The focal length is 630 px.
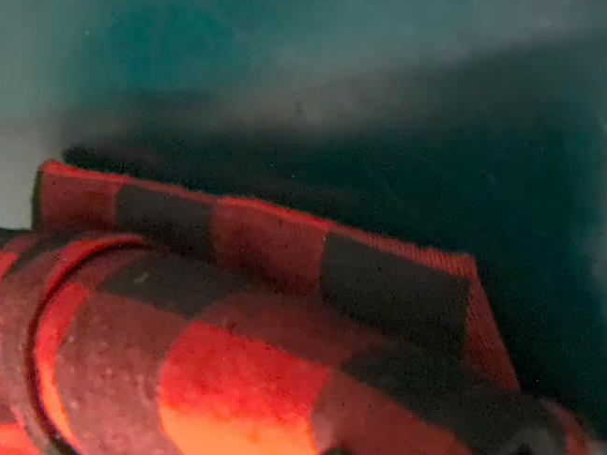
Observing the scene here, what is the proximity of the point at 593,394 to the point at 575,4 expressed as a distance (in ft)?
0.277

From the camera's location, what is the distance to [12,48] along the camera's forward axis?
0.218 meters

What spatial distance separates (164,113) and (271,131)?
0.039m

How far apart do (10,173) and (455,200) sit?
190 mm

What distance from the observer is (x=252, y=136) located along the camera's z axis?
0.167 meters

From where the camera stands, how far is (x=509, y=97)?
113 millimetres

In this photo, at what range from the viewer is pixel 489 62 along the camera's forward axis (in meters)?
0.112

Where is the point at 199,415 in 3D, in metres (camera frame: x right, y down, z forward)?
(-0.017, 0.031, 0.132)

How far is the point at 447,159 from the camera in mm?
131

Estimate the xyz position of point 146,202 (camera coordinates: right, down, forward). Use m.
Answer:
(-0.040, -0.008, 0.191)

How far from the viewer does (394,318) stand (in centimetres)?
14.5

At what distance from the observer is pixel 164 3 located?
0.162 m

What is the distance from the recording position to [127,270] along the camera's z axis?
0.541 ft

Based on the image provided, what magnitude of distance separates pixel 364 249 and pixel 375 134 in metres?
0.025

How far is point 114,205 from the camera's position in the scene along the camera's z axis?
0.200m

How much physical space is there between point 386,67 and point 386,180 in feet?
0.088

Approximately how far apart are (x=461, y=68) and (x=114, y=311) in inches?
3.60

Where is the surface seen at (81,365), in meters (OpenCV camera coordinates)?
(-0.045, 0.026, 0.159)
